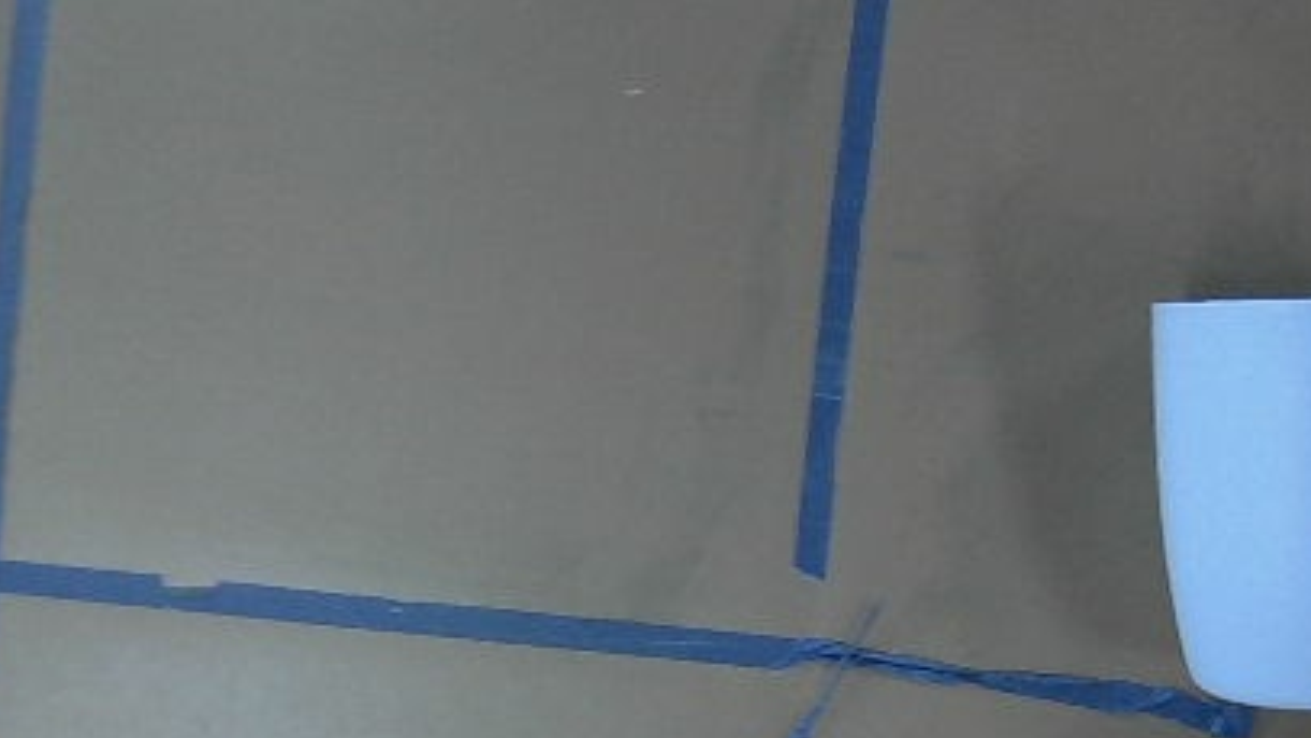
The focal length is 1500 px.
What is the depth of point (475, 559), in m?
0.443
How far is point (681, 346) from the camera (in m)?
0.439
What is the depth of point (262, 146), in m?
0.435
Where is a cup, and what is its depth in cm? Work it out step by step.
Pixel: (1299, 407)
Edges: (1307, 298), (1307, 707)
Apparent span = 707 - 298 = 409 px
True span ~ 10.7 cm
Distance from the camera = focal length * true span / apparent span = 1500 * 10.7 / 409 = 39.2 cm
